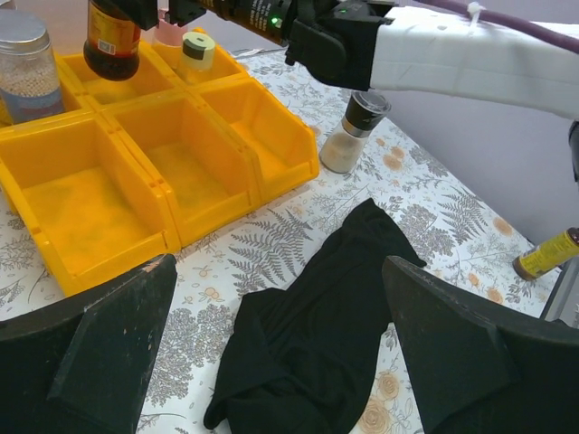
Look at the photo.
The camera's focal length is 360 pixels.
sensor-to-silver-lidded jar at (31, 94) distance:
37.2 cm
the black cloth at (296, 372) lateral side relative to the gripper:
right
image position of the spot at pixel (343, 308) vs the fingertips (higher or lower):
lower
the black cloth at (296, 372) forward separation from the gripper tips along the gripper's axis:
2.7 cm
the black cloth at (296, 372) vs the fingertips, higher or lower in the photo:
lower
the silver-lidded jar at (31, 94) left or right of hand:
left
